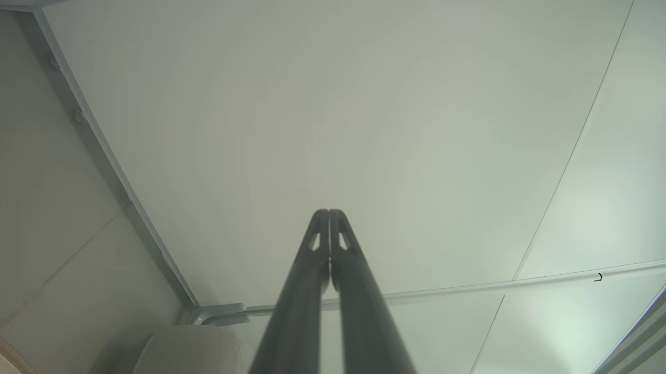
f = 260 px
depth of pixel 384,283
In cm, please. 88.4 cm
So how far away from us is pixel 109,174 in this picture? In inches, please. 26.3 in
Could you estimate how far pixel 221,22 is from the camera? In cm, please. 46.5 cm
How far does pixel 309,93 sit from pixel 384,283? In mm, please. 665 mm
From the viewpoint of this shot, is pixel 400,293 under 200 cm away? yes
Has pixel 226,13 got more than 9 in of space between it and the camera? yes
